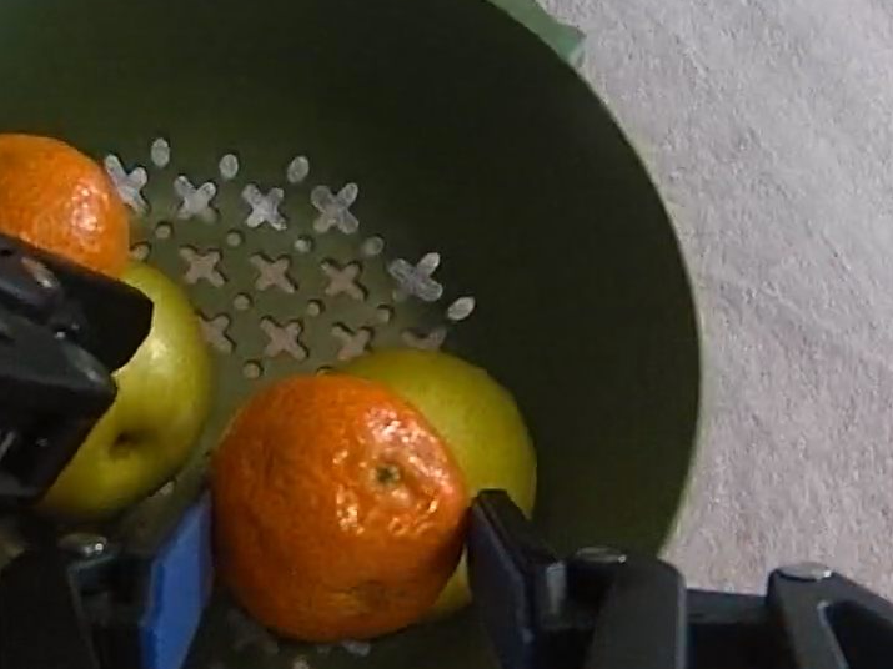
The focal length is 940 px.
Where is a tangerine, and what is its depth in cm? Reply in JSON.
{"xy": [340, 498], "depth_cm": 13.1}
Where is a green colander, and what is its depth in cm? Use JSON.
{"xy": [360, 149], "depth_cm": 27.0}
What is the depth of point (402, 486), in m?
0.134
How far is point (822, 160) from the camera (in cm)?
34.8
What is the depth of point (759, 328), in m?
0.295
